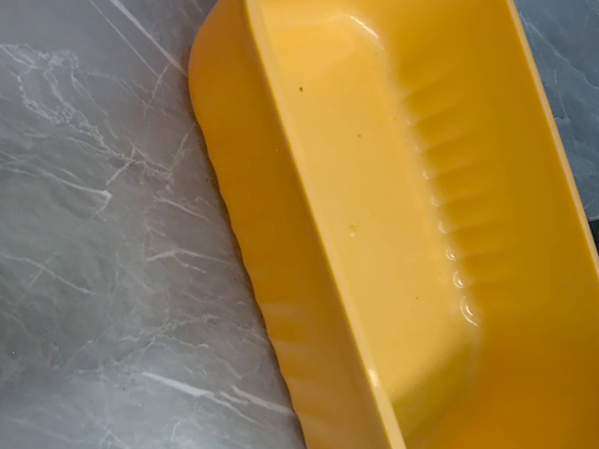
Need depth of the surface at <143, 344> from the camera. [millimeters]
169 millimeters
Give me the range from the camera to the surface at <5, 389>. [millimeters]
136 millimeters
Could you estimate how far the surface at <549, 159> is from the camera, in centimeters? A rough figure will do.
27 centimeters
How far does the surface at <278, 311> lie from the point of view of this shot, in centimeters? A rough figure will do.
19 centimeters
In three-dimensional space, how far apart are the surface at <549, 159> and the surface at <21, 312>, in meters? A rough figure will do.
0.26 meters
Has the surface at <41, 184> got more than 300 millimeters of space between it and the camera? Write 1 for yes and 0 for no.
0
